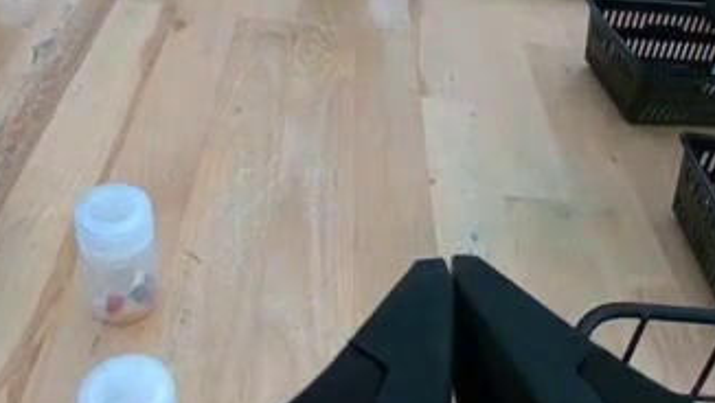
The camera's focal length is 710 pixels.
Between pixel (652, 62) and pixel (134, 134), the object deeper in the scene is pixel (652, 62).
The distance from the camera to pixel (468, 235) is 412 mm.
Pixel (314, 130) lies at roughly 462 mm from the camera.
